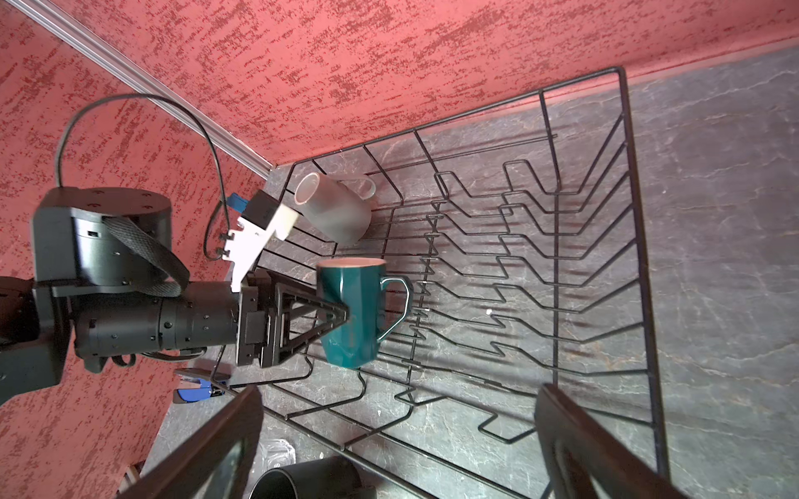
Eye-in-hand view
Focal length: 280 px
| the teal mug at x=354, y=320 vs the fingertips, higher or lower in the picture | higher |
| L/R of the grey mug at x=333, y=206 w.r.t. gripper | left |
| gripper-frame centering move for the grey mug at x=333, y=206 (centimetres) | left: 8.4; down: 5.3 |
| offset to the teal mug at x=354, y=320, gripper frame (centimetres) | left: 4.1; down: 12.1; forward: 17.5 |
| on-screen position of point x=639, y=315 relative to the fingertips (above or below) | above |
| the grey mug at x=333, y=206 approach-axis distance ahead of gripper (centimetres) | 32.7 |
